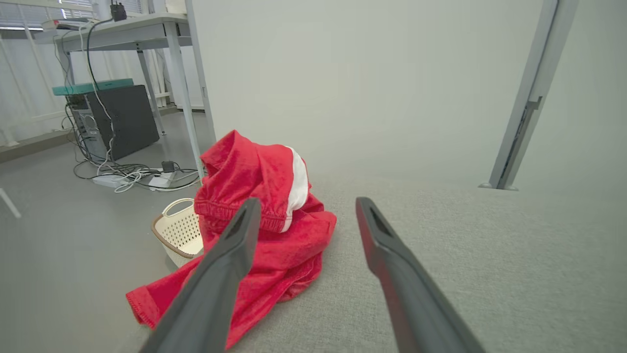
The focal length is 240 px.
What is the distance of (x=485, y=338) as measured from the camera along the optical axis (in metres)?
0.194

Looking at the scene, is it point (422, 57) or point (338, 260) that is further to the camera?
point (422, 57)

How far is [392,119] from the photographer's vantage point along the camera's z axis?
0.737 metres

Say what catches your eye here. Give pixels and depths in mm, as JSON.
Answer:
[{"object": "dark computer tower", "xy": [122, 119], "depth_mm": 1680}]

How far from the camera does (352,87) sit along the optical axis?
728 millimetres

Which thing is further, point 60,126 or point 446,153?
point 60,126

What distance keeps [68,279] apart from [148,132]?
5.054 ft

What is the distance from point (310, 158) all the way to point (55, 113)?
2739 mm

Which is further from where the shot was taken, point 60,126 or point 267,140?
point 60,126

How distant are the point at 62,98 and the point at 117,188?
68.68 inches

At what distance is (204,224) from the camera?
26.1 cm

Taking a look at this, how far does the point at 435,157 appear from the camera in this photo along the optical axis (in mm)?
750

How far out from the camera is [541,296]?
8.82 inches

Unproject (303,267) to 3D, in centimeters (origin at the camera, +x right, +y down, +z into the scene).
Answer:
(-1.1, 8.3, 24.9)

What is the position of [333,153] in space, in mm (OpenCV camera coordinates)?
(68, -118, 844)

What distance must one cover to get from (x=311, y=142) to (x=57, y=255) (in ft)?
3.300

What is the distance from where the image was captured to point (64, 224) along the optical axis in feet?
3.267

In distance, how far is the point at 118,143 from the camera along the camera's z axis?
1673mm
